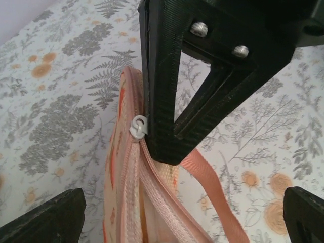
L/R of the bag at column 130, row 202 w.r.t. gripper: left
